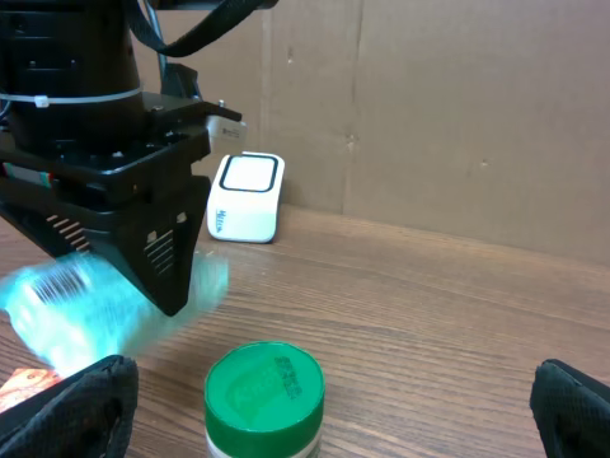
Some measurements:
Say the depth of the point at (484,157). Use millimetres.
539 millimetres.
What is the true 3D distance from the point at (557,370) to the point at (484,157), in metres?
0.512 metres.
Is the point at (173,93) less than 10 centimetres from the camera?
No.
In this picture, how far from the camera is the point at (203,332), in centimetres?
38.9 centimetres.
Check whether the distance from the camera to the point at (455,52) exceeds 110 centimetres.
No.
